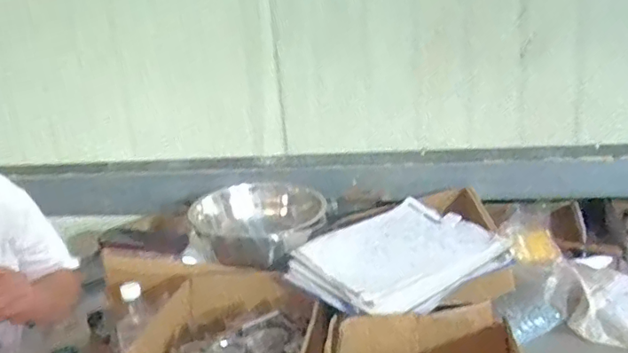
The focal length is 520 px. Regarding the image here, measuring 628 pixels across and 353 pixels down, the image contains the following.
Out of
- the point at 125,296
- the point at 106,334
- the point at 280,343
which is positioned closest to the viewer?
the point at 280,343

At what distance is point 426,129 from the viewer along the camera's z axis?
108.6 cm

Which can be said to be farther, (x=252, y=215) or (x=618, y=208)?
(x=618, y=208)

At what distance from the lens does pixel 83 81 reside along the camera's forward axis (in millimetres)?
1203

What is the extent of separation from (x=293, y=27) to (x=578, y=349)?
2.845ft

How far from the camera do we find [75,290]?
3.211ft

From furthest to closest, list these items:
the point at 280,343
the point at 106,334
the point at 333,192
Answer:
1. the point at 333,192
2. the point at 106,334
3. the point at 280,343

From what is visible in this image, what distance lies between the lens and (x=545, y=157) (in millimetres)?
1081

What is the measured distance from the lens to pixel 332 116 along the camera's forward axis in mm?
1137

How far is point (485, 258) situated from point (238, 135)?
59.5cm

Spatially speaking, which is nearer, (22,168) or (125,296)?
(125,296)

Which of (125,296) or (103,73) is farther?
(103,73)

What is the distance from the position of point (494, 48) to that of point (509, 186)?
33.1cm

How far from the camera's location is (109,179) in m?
1.250

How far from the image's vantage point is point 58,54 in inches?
47.23

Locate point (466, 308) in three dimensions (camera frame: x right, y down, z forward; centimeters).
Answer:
(26.8, 23.2, 92.1)

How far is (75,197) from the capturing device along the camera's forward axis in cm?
128.0

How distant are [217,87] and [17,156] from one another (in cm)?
55.1

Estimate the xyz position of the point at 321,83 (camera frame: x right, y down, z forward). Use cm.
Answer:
(1.6, -19.6, 110.9)

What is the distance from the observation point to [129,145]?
4.014 feet

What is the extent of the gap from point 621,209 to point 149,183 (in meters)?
1.104

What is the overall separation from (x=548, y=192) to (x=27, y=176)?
1274 millimetres

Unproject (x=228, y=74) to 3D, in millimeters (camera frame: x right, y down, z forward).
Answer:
(-186, -221, 1140)
